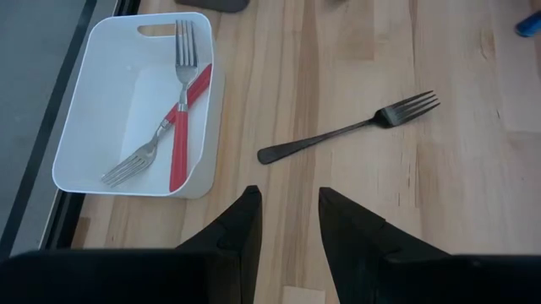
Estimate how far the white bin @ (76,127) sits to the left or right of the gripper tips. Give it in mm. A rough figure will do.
212 mm left

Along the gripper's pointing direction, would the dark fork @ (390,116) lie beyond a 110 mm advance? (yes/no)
Yes

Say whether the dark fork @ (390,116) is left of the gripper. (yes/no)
No

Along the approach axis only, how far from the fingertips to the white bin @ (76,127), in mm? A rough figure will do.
174 mm

